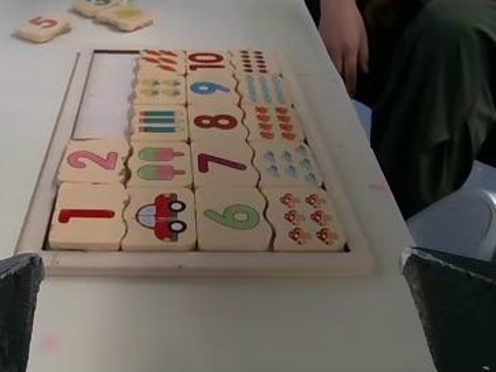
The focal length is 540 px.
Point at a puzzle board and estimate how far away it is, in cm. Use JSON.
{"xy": [190, 166], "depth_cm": 24.8}
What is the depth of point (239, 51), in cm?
34.7
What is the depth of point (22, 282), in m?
0.092
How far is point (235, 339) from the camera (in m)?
0.176
